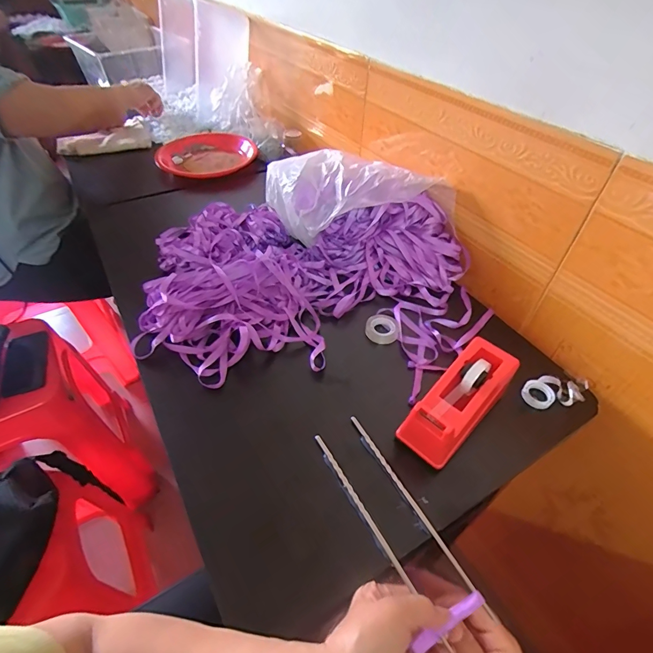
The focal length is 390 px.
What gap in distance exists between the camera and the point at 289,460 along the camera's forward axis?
17.26 inches

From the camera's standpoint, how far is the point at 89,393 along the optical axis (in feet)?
4.422

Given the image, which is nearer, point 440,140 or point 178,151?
point 440,140

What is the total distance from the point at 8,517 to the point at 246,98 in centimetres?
105.6

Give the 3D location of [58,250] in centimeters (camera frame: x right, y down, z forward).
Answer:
(-70.3, -20.0, 102.8)

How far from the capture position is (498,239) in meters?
0.614

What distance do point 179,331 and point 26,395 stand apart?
1.749ft

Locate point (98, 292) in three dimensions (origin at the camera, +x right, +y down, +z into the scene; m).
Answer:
(-0.662, -0.099, 1.141)

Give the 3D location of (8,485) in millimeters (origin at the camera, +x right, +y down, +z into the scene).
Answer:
(-523, 261, 645)

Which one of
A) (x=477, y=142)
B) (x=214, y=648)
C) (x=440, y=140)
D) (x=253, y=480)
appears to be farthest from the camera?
(x=440, y=140)

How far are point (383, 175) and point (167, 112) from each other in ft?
3.314

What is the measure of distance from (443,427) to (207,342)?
0.336 meters

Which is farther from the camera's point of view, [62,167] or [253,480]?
[62,167]

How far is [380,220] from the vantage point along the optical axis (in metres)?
0.666

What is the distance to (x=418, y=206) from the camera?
66.2cm

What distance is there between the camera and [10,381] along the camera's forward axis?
3.140 ft

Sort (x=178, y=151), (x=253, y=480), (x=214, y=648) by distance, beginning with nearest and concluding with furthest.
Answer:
(x=214, y=648) → (x=253, y=480) → (x=178, y=151)

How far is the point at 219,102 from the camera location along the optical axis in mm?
1053

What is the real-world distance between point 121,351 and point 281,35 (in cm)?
114.9

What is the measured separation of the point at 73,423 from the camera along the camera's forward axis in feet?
3.074

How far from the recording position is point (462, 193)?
2.031 feet

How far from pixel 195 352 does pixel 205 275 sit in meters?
0.125

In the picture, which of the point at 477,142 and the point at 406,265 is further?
the point at 406,265
